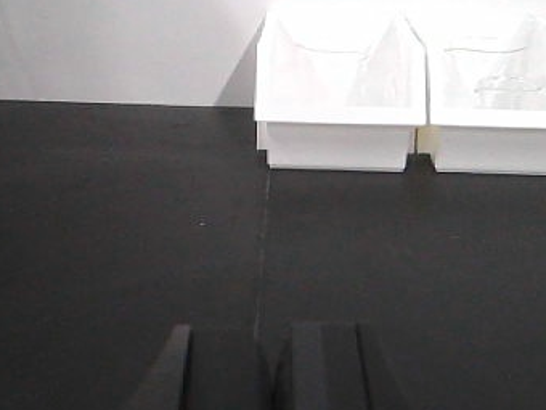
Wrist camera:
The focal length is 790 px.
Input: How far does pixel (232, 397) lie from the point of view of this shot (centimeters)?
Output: 10 centimeters
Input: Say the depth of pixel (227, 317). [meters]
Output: 0.50 meters
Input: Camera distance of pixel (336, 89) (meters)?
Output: 0.88 meters
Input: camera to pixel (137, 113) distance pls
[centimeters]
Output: 90 centimeters
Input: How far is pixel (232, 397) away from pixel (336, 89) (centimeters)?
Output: 79 centimeters
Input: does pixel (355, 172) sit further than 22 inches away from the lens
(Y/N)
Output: Y
